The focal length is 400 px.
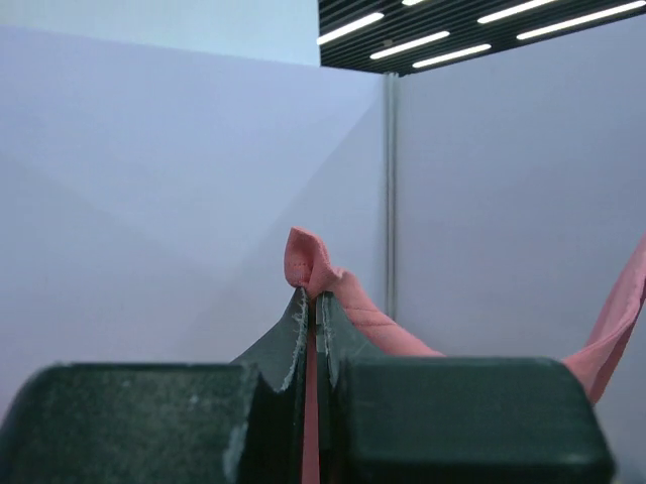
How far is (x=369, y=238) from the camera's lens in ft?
4.148

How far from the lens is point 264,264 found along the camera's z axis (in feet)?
3.458

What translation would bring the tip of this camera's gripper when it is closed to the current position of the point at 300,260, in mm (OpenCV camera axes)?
(-6, -12, 6)

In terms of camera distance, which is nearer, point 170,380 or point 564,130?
point 170,380

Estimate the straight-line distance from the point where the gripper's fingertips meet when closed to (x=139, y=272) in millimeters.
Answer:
826

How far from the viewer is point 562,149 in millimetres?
850

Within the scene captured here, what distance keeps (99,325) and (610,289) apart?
107.8 centimetres

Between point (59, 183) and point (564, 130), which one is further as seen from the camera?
point (564, 130)

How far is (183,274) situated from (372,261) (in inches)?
23.81

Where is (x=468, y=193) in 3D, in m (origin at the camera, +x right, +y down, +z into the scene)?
(0.386, -0.136, 1.054)

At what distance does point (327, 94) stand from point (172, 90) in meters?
0.424

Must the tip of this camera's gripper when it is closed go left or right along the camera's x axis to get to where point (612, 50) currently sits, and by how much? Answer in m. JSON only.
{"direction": "right", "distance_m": 0.556}

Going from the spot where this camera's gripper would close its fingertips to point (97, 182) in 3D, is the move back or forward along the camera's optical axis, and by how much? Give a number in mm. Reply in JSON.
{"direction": "forward", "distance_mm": 649}

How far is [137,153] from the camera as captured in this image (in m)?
0.835

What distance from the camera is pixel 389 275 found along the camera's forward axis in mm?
1325

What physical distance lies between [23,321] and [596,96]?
120.9 cm

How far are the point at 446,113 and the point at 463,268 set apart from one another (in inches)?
16.92

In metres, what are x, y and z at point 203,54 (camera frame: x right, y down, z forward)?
(-0.271, -0.426, 0.884)

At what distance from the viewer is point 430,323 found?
122.9 centimetres

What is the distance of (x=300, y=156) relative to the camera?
1071 millimetres

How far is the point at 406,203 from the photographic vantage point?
123.6 cm

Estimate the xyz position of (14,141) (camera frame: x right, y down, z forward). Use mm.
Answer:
(-562, -187, 712)

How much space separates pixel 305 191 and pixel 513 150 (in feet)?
1.749

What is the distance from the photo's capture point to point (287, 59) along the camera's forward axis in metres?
1.233

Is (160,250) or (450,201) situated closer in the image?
(160,250)

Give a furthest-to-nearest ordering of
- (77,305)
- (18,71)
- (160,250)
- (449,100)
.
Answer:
1. (449,100)
2. (160,250)
3. (77,305)
4. (18,71)

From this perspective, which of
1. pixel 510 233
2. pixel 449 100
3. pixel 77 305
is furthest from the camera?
pixel 449 100
